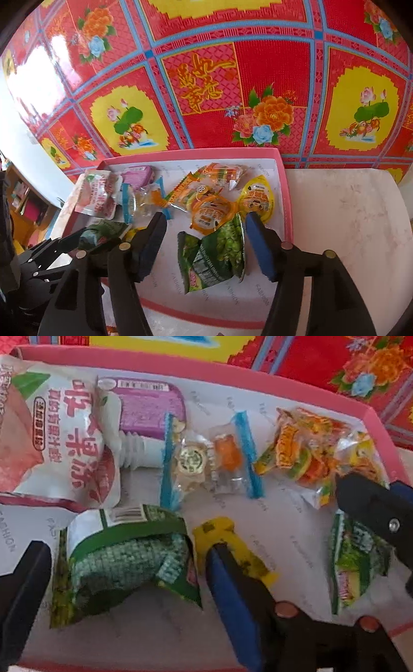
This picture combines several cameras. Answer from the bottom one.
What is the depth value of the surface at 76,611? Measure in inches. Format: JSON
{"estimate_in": 3.7}

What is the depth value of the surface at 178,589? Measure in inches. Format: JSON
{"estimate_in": 4.2}

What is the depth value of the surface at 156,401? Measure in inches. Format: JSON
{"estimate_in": 6.8}

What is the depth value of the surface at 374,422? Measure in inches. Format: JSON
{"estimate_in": 8.9}

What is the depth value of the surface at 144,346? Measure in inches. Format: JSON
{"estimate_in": 6.7}

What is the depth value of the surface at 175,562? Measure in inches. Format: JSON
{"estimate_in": 4.2}

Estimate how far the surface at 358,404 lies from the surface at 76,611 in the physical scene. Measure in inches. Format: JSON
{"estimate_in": 9.7}

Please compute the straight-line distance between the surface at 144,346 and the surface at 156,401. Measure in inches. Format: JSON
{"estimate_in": 1.5}

